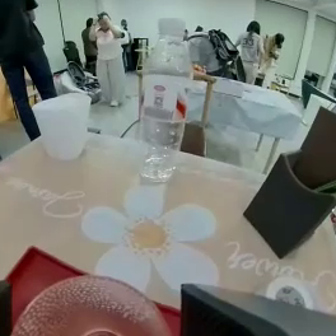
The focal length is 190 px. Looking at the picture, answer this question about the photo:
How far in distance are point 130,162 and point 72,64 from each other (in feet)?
11.699

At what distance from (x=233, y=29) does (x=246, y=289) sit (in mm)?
5655

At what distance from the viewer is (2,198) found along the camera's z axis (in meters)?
0.224

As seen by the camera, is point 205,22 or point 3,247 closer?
point 3,247

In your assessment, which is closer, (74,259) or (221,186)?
(74,259)

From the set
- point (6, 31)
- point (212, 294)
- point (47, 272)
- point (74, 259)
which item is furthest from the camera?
point (6, 31)

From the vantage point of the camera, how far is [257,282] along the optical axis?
20.2 cm

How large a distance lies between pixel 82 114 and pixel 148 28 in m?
5.399

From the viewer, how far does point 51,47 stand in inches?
112.03

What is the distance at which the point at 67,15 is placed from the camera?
300.4 centimetres

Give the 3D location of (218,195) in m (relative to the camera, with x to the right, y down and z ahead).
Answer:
(0.077, 0.040, 0.305)

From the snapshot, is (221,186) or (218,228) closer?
(218,228)

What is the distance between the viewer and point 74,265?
175 mm

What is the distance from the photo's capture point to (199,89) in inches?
63.27

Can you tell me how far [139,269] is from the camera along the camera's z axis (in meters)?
0.189

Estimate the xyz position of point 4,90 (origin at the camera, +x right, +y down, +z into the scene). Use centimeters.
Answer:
(-226.3, -124.3, 205.2)

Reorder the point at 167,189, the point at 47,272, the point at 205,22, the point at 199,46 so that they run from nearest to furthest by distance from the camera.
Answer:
the point at 47,272 → the point at 167,189 → the point at 199,46 → the point at 205,22

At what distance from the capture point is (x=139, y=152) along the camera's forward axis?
1.232 feet

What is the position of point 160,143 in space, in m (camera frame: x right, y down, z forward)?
(-0.009, -0.034, 0.273)

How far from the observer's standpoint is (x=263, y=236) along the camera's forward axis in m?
0.251

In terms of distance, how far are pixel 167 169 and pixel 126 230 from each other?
0.120 meters

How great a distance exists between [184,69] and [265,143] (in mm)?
2608
